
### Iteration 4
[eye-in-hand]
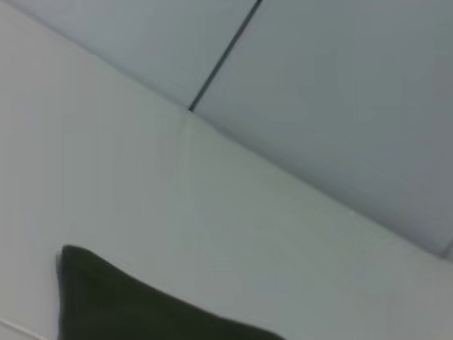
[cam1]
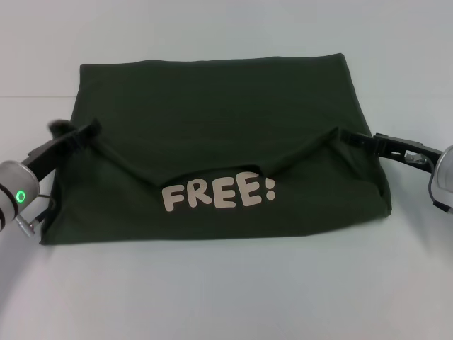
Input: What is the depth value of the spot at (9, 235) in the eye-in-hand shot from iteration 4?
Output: 39.2cm
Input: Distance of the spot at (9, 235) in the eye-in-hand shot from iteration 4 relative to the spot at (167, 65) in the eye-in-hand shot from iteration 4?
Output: 50.4cm

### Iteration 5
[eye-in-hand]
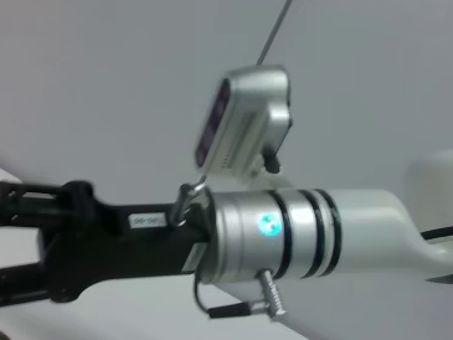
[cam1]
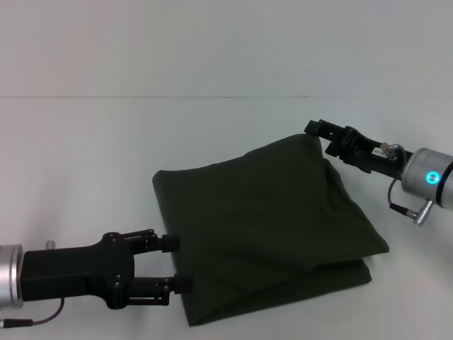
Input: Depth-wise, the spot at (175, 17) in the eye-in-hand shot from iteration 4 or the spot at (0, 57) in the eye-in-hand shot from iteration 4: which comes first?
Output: the spot at (0, 57) in the eye-in-hand shot from iteration 4
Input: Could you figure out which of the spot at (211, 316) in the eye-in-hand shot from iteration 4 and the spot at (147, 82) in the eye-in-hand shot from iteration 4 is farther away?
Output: the spot at (147, 82) in the eye-in-hand shot from iteration 4
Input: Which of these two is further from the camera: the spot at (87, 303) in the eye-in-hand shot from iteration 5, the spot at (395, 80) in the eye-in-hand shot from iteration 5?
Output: the spot at (395, 80) in the eye-in-hand shot from iteration 5
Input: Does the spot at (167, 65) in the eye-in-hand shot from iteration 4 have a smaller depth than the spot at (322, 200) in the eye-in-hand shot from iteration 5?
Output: nope
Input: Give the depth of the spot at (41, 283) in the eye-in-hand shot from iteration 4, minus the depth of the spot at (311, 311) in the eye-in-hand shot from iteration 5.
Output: -47.3cm
